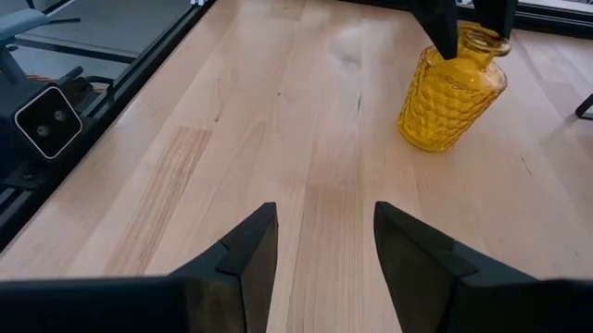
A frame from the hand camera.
The yellow vase, left of the hand or right of it?
Answer: Horizontally, the yellow vase is offset from the gripper to the right.
If the gripper moves 20 centimeters in the direction it points, is it still short of the yellow vase, or not? Return a boolean.
Answer: false
Up or down from the gripper's aim in the wrist cam: how far to the yellow vase (centimeters)?
Answer: The gripper-frame vertical offset from the gripper line to the yellow vase comes out to 3 centimeters up.
